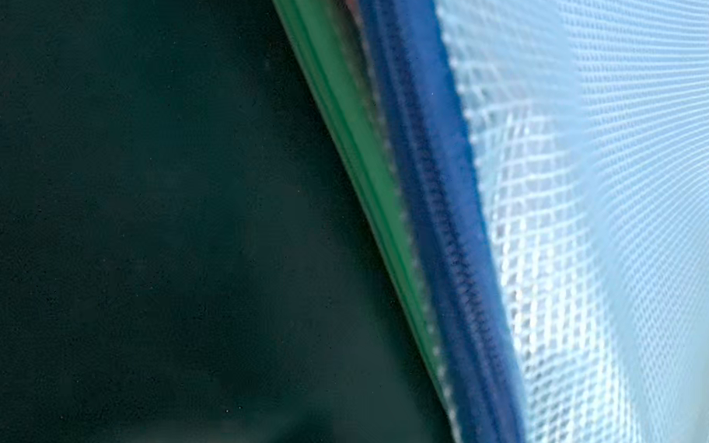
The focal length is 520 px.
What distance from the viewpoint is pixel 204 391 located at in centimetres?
8.4

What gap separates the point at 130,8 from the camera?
0.077m

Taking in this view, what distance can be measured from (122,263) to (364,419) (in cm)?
4.8

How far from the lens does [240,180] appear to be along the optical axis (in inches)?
3.36

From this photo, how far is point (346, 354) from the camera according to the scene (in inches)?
3.84

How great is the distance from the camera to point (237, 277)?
0.280ft

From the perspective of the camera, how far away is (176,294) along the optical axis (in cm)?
8.1

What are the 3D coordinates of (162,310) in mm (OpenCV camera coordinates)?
(-24, 11, 80)

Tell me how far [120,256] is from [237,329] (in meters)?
0.018

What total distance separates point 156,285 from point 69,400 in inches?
0.60

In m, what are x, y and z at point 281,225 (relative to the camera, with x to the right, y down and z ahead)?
(-0.010, 0.001, 0.089)

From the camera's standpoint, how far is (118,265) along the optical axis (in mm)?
77

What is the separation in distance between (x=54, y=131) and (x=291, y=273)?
0.034 m

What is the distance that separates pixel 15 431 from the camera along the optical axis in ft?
0.237

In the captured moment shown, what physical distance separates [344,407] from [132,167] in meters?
0.050

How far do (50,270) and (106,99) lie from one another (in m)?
0.020

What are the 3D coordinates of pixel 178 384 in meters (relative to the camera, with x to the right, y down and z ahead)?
(-0.023, 0.021, 0.082)

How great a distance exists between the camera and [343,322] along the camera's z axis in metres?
0.097
